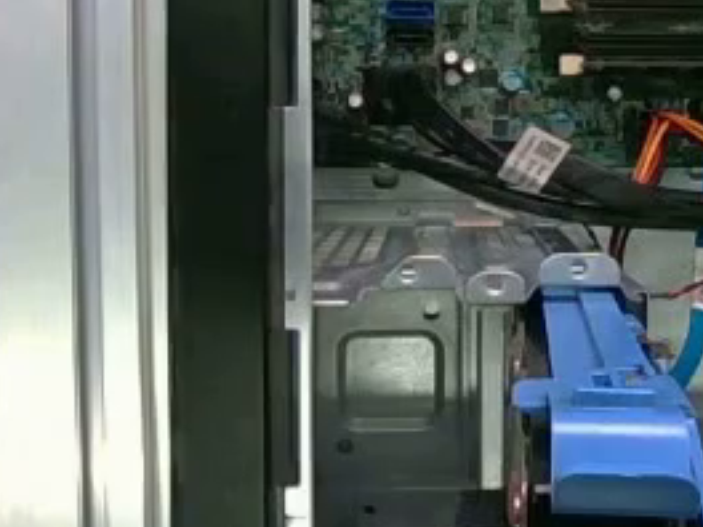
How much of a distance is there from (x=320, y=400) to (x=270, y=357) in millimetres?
175

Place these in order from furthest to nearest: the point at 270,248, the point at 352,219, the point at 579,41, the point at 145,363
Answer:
1. the point at 145,363
2. the point at 352,219
3. the point at 579,41
4. the point at 270,248

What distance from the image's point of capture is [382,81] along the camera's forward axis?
0.330 metres

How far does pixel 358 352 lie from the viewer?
38.9 cm

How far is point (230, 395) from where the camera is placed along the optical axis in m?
0.217

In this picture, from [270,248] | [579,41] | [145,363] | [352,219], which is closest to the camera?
[270,248]

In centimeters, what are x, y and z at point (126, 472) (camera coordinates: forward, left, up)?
(40.5, 7.8, -7.3)

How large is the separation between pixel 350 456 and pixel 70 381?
0.336ft

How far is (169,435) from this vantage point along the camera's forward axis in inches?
8.64

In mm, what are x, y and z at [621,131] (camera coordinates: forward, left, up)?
(354, -93, 45)

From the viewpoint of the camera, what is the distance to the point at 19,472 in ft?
1.341

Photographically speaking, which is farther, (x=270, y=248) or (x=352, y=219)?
(x=352, y=219)

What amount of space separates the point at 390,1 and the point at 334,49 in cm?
2.5

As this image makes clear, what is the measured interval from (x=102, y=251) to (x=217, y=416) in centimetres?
19.1

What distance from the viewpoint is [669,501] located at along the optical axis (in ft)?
0.402

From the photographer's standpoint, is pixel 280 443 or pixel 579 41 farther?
pixel 579 41

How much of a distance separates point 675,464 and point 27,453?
0.324 m

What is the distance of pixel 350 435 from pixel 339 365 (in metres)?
0.025

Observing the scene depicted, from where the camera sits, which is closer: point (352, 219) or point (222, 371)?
point (222, 371)

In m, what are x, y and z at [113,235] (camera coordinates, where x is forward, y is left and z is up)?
(0.394, 0.083, 0.011)

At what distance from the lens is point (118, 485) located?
40.6cm

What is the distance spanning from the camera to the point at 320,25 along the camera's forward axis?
1.159 feet

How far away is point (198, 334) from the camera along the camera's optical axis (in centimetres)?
21.5
